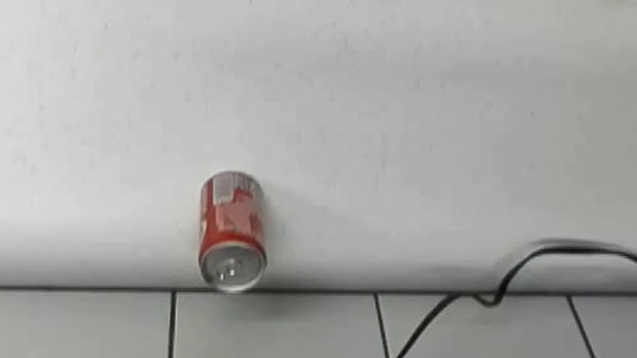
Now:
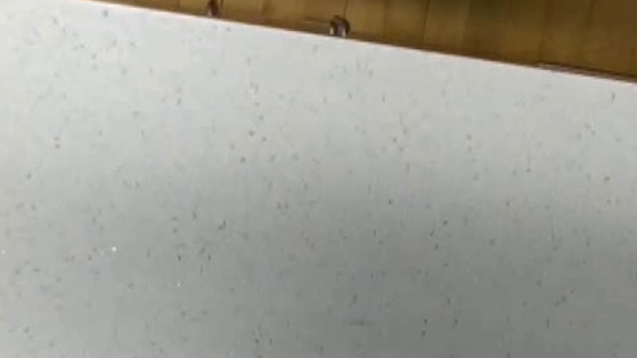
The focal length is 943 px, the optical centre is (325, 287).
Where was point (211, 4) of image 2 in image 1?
out of view
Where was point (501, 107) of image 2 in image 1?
out of view
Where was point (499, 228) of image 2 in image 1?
out of view
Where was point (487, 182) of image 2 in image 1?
out of view
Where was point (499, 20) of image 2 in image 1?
out of view
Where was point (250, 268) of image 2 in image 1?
out of view
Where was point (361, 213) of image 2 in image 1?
out of view
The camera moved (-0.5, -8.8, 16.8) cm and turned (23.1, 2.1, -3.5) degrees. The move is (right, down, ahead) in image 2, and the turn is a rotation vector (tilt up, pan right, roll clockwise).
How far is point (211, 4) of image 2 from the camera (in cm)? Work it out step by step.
In image 1: out of view, so can't triangulate
Depth: about 140.2 cm
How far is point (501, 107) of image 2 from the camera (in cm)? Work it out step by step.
In image 1: out of view, so can't triangulate
Depth: about 53.0 cm
